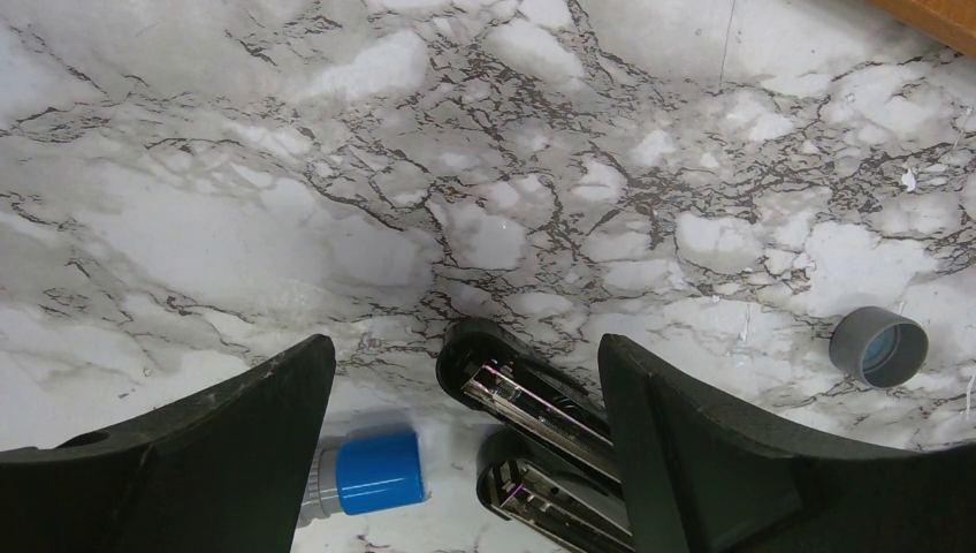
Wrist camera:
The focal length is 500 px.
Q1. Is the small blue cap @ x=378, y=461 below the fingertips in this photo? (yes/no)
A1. yes

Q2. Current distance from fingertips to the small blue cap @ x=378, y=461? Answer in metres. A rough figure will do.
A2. roughly 0.07 metres

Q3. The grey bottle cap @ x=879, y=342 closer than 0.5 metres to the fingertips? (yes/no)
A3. yes

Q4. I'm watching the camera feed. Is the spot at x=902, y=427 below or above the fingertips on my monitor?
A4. below

